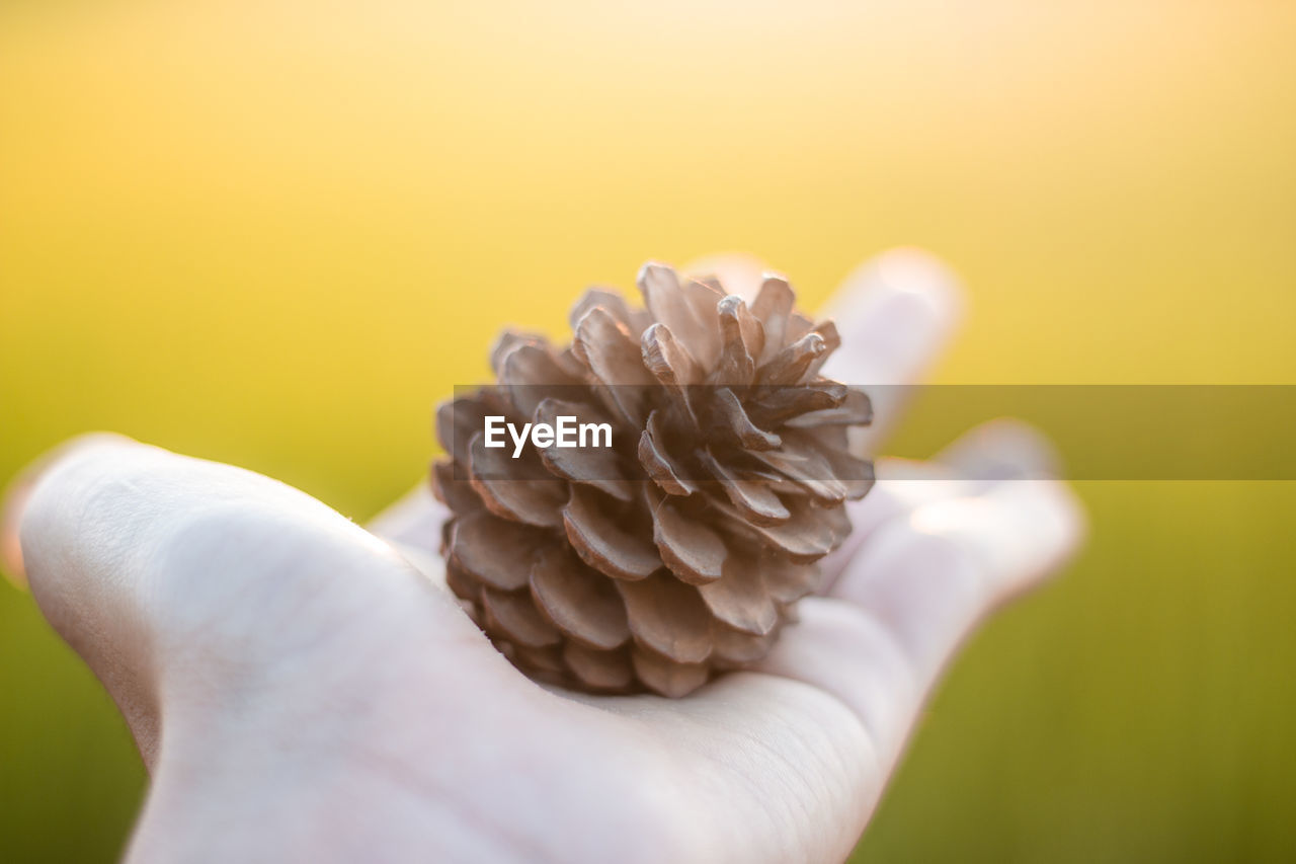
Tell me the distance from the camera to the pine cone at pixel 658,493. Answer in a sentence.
In camera coordinates, the pine cone at pixel 658,493 has a depth of 19.7 cm.
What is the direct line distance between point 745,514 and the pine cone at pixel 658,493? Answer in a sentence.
The real-world distance between point 745,514 and the pine cone at pixel 658,493 is approximately 1.2 cm.
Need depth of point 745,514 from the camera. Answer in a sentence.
In camera coordinates, point 745,514 has a depth of 19.5 cm.
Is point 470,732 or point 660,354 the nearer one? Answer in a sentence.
Of point 470,732 and point 660,354, the camera is closer to point 470,732.
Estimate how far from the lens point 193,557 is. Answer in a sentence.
The distance between the camera and point 193,557 comes out to 17.3 cm.
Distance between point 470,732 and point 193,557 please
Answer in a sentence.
Point 470,732 and point 193,557 sit about 3.7 cm from each other.
